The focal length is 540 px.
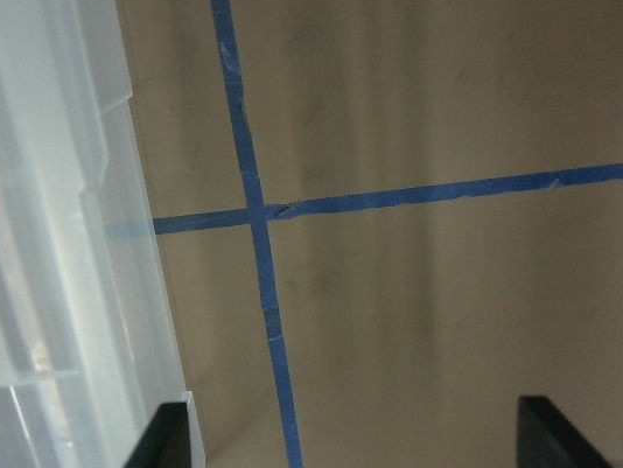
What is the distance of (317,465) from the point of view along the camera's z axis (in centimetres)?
38.6

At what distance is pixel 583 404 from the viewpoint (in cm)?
37.1

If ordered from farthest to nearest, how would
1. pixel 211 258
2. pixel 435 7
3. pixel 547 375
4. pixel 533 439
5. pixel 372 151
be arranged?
pixel 547 375 → pixel 211 258 → pixel 372 151 → pixel 435 7 → pixel 533 439

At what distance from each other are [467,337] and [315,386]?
10.4cm

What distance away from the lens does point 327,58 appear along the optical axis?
0.289 metres

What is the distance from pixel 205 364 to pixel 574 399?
247 millimetres

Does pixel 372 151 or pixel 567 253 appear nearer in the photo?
pixel 372 151

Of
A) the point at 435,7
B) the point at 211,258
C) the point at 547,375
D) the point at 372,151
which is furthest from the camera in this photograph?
the point at 547,375

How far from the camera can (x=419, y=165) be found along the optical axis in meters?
0.311

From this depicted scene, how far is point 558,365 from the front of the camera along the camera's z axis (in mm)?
360

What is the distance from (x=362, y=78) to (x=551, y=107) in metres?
0.107

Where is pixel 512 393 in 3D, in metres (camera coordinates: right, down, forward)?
(0.135, 0.107, 0.367)

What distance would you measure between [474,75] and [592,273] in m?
0.146

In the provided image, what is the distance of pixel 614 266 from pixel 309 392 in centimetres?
20.8

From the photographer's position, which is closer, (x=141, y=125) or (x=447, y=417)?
(x=141, y=125)

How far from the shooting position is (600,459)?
11.4 cm

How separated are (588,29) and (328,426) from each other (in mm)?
290

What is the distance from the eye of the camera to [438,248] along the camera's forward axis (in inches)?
12.95

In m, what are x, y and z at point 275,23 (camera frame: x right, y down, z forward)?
(-0.019, -0.111, 0.283)

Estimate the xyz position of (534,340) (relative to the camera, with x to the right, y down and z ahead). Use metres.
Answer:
(0.144, 0.068, 0.353)

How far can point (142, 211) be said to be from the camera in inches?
12.33

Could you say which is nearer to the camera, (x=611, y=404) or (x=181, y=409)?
(x=181, y=409)

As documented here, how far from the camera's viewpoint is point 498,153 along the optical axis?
309 mm
